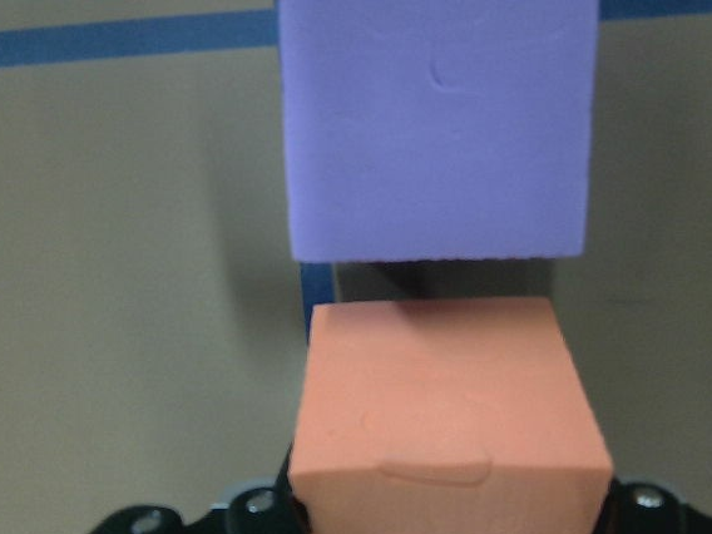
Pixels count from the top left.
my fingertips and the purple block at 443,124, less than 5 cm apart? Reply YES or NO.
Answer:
NO
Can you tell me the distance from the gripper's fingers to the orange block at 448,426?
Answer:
about 4.2 cm
